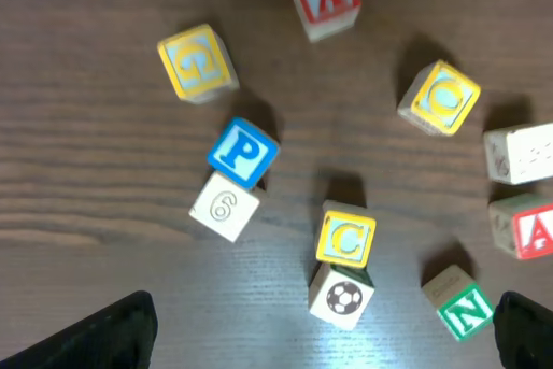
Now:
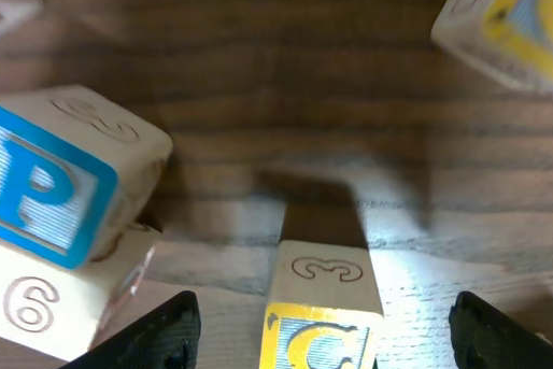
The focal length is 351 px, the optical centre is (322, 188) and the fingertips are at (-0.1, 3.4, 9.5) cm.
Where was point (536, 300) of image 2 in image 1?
[452, 244]
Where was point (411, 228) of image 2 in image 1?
[389, 199]
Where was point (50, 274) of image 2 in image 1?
[236, 191]
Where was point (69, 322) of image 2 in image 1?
[237, 215]
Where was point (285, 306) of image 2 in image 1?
[334, 212]
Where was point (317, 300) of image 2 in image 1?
[347, 213]
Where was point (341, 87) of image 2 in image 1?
[359, 129]
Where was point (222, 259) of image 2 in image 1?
[293, 211]
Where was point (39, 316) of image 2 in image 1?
[224, 212]
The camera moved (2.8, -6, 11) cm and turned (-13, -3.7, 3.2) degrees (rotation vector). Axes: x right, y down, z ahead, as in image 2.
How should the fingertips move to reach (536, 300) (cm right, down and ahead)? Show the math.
Match in image 1: (452, 244)
Lens distortion: small
With the camera's turn undone = (452, 244) rotated by (13, 3.7, -3.2) degrees = (478, 156)
Shift in y = 156 − 300 = -144 px
Pixels from centre = 156 − 188 = -32 px
Depth = (focal length × move down − pixels from centre × move ahead) / shift = (351 × (-6) − (-32) × 11) / (-144) = (-2106 − (-352)) / (-144) = -1754 / (-144) = 12.2 cm
Right of the camera = (x − centre x) × depth / focal length = (536 − 322) × 12.2 / 351 = 7.4 cm
Down from the camera = (y − centre y) × depth / focal length = (300 − 188) × 12.2 / 351 = 3.9 cm
From the fingertips = (right, down, depth) − fingertips = (7.4, 3.9, 12.2) − (-0.1, 3.4, 9.5) = (7.5, 0.5, 2.7) cm
Between the fingers? no
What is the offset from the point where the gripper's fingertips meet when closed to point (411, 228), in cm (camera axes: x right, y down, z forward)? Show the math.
Match in image 1: (389, 199)
Lens distortion: small
With the camera's turn undone = (389, 199) rotated by (13, 3.7, -3.2) degrees = (413, 113)
Shift in y = 113 − 228 = -115 px
Pixels from centre = 113 − 188 = -75 px
Depth = (focal length × move down − pixels from centre × move ahead) / shift = (351 × (-6) − (-75) × 11) / (-115) = (-2106 − (-825)) / (-115) = -1281 / (-115) = 11.1 cm
Right of the camera = (x − centre x) × depth / focal length = (411 − 322) × 11.1 / 351 = 2.8 cm
Down from the camera = (y − centre y) × depth / focal length = (228 − 188) × 11.1 / 351 = 1.3 cm
From the fingertips = (right, down, depth) − fingertips = (2.8, 1.3, 11.1) − (-0.1, 3.4, 9.5) = (2.9, -2.1, 1.6) cm
Between the fingers? no
